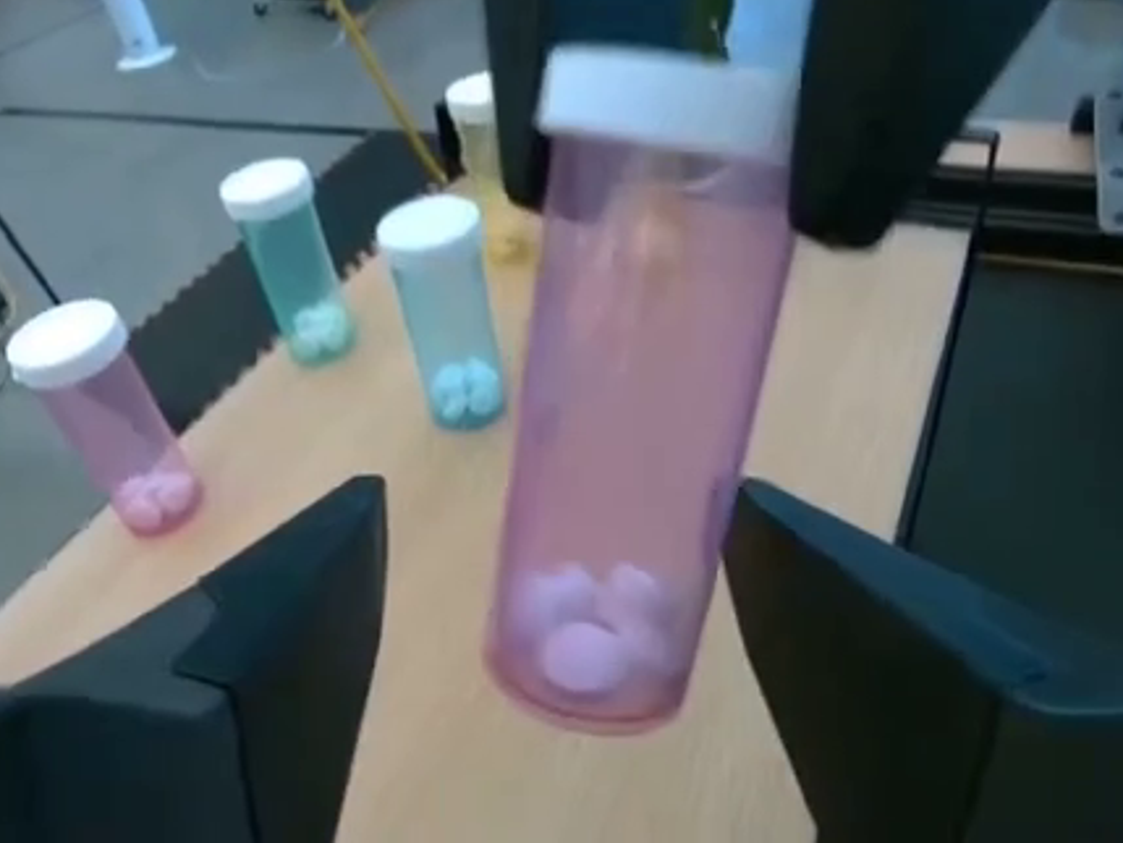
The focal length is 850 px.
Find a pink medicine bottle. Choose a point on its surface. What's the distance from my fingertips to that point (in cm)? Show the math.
Where the fingertips would meet: pixel (551, 528), depth ≈ 11.0 cm
Pink medicine bottle: pixel (666, 231), depth ≈ 7.1 cm
Ahead = object depth − fingertip depth = 7.1 − 11.0 = -3.9 cm
Right of the fingertips ≈ 0.6 cm
Down from the fingertips ≈ -3.1 cm
Straight-line distance = √(ahead² + right² + down²) = √((-3.9)² + 0.6² + (-3.1)²) = 5.0 cm
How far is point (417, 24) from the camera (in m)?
3.847
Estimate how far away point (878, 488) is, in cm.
19.9
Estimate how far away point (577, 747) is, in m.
0.163
